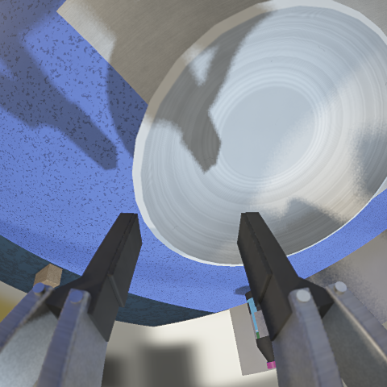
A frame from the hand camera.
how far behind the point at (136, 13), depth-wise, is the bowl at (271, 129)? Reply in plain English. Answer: Measured from the camera, the bowl at (271, 129) sits behind the point at (136, 13) by 4.9 centimetres.
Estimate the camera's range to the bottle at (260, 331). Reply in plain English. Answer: By my estimate, the bottle at (260, 331) is 29.4 centimetres from the camera.
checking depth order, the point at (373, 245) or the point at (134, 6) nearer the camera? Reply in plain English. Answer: When the point at (373, 245) and the point at (134, 6) are compared by distance to the camera, the closer is the point at (134, 6).
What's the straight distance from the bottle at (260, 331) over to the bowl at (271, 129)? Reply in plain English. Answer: The distance separating the bottle at (260, 331) and the bowl at (271, 129) is roughly 34.4 centimetres.
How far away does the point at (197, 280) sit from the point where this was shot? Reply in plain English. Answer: From where the picture was taken, the point at (197, 280) is about 27.0 centimetres away.
